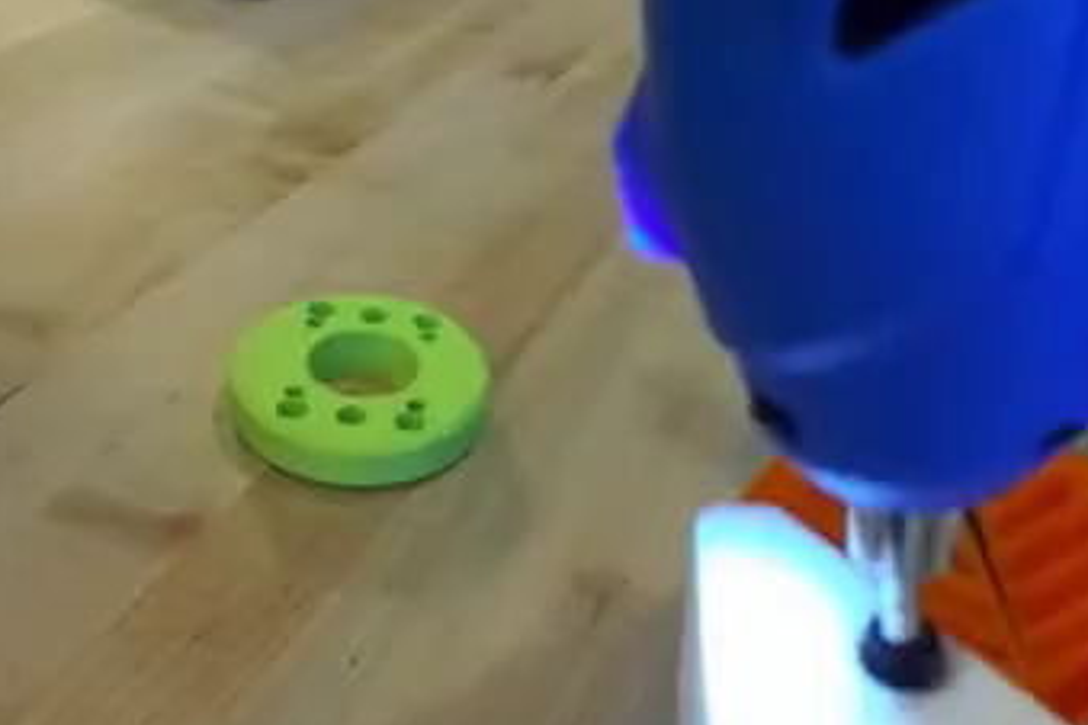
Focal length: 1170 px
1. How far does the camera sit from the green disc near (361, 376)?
0.424 m.
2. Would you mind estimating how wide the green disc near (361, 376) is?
0.084 m.
